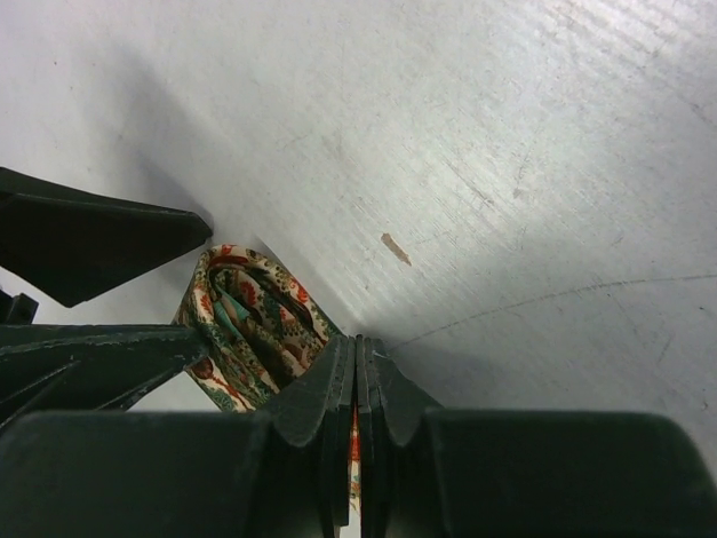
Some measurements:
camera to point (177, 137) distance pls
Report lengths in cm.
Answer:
Around 19 centimeters.
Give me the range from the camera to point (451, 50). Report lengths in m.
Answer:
Roughly 0.11 meters.
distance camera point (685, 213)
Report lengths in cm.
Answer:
It's 9 centimeters away.
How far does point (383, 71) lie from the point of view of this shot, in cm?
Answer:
Around 12 centimeters.
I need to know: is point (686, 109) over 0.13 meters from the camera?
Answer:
No.
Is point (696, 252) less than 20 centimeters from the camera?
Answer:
Yes.
